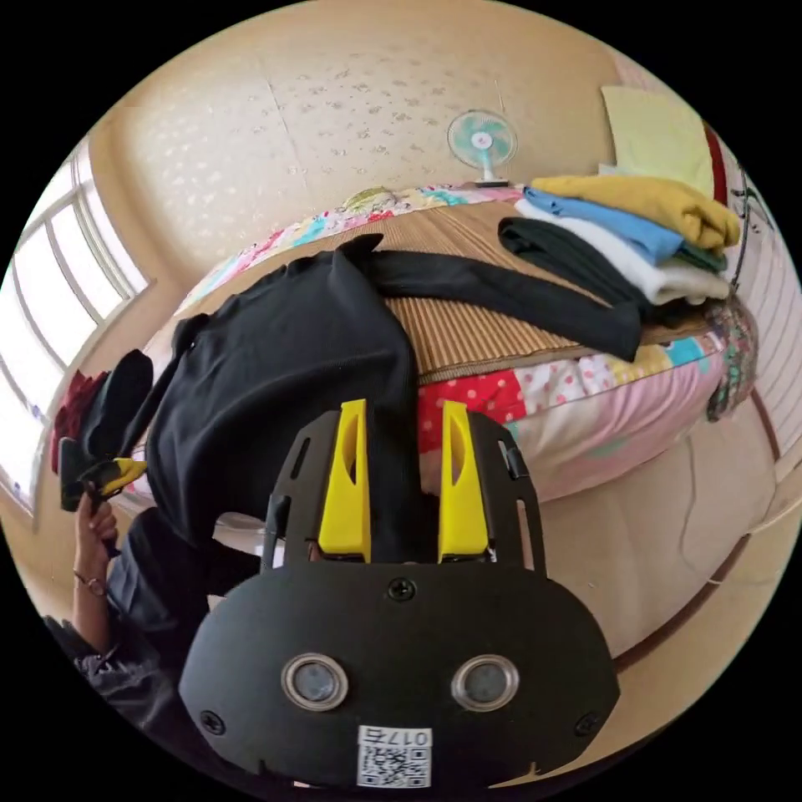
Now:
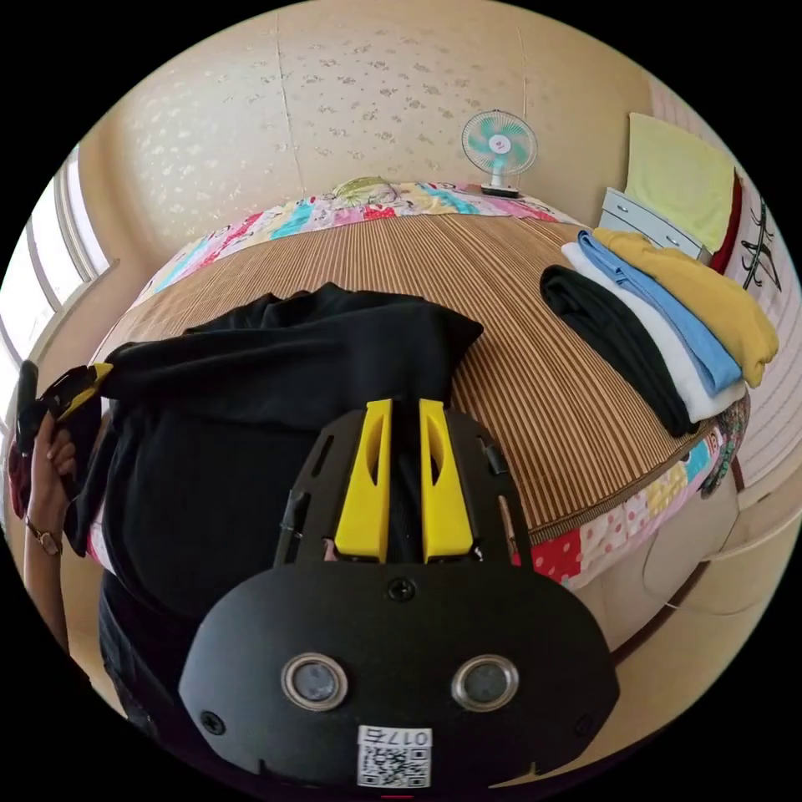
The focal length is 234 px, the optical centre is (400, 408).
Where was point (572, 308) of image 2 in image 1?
[526, 247]
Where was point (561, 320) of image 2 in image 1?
[519, 258]
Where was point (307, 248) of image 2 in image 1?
[320, 249]
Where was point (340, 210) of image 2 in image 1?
[349, 219]
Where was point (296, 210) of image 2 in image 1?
[312, 224]
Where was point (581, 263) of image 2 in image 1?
[529, 211]
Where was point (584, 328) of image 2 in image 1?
[538, 260]
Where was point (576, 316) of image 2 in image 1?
[531, 252]
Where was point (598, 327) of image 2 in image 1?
[549, 254]
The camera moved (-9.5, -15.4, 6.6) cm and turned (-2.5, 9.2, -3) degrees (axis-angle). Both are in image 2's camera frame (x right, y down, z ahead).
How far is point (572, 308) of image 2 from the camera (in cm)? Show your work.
In image 1: (526, 247)
Lens distortion: too large to triangulate
Depth by eye: about 32.8 cm
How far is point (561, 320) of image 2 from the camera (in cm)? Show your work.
In image 1: (519, 258)
Lens distortion: too large to triangulate
Depth by eye: about 34.8 cm
